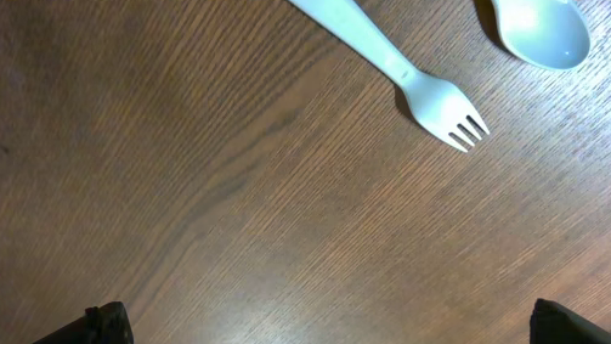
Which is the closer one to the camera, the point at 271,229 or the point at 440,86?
the point at 440,86

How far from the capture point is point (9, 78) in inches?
7.95

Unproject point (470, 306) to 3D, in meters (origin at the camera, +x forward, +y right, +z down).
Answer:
(0.284, 0.122, 0.100)

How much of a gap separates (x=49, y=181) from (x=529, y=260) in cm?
30.8

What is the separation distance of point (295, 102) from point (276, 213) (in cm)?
7.1

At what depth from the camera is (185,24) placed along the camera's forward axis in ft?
0.63

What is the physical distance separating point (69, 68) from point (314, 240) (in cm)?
16.3

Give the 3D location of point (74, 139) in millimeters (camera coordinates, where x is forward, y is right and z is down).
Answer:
(217, -125, -18)

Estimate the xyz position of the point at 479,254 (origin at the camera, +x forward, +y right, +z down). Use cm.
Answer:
(26.1, 11.8, 5.6)

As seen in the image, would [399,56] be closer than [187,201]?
Yes

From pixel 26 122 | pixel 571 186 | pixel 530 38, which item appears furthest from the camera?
pixel 571 186

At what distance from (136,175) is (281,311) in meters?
0.14

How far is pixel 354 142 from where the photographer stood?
0.22m

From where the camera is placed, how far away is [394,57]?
196 millimetres

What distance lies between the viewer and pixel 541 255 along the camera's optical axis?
0.26 meters

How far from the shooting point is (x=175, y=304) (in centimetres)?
27.6

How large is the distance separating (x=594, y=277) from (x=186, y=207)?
0.29m

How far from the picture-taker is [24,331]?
28.5cm

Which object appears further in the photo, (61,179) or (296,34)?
(61,179)

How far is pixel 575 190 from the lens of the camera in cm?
23.8

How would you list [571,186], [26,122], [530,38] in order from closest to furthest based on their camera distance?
[530,38] < [26,122] < [571,186]

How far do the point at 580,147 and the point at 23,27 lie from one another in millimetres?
301

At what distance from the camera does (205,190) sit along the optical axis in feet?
0.77
